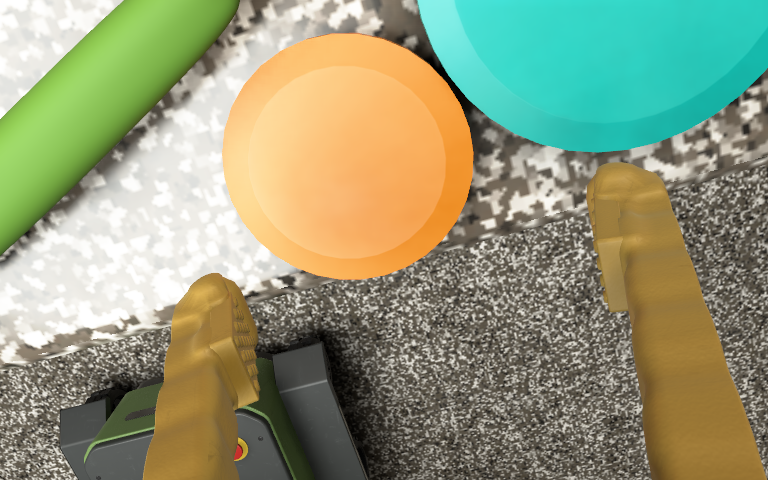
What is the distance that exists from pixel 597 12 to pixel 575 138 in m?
0.041

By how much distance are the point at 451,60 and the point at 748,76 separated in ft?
0.325

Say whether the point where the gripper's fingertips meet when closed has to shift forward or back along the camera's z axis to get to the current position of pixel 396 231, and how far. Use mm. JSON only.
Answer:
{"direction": "forward", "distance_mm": 53}

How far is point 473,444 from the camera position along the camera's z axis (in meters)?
1.256

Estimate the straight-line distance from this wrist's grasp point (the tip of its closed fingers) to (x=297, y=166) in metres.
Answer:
0.067

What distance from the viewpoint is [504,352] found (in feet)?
3.863

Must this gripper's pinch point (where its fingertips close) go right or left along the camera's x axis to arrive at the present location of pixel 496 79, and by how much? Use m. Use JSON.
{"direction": "right", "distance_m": 0.029}

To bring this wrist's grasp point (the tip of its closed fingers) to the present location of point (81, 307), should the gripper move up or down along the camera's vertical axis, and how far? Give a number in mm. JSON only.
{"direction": "down", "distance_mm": 22}

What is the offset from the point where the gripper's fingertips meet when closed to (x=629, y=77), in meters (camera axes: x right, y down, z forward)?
(0.073, -0.059, 0.029)

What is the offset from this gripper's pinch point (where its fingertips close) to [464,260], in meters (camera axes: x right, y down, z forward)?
(0.137, 0.032, 0.936)

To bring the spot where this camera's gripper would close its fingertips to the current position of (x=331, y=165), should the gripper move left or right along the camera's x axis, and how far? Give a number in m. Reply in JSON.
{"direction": "left", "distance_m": 0.027}

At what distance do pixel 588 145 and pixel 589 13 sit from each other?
44 millimetres

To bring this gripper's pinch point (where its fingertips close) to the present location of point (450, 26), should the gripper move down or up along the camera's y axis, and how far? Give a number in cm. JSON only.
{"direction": "up", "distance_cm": 7.4}

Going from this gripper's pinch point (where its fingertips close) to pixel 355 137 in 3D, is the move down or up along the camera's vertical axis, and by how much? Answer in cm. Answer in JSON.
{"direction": "up", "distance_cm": 4.1}

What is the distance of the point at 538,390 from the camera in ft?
3.962

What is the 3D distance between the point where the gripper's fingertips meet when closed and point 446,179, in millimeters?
55

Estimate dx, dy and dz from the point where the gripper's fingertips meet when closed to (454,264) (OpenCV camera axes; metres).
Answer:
(0.119, 0.039, 0.939)

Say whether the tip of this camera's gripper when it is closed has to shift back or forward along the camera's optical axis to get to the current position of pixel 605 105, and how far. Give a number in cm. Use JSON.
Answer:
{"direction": "forward", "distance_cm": 3.3}

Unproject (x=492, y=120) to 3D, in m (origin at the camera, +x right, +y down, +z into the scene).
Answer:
(0.039, -0.043, 0.222)

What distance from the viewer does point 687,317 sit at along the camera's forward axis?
9.7 centimetres
